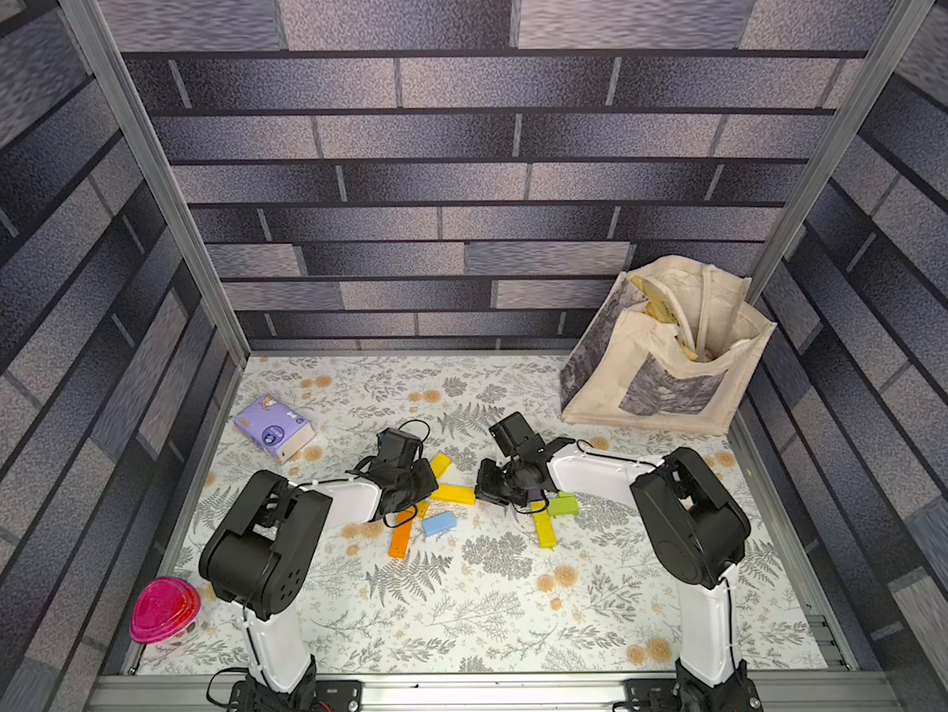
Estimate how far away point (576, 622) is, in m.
0.84
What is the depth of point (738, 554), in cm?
56.3
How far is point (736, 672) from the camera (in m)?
0.65
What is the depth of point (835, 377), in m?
0.88
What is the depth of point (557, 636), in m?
0.82
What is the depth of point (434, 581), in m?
0.88
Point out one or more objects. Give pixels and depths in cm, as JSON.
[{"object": "canvas tote bag", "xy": [663, 343], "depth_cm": 88.9}]
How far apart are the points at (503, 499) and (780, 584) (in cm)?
51.1
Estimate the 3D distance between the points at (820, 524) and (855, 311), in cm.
38.7
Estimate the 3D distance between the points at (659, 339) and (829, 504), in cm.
42.9
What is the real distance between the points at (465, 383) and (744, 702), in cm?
77.8
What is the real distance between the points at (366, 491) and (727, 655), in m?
0.51
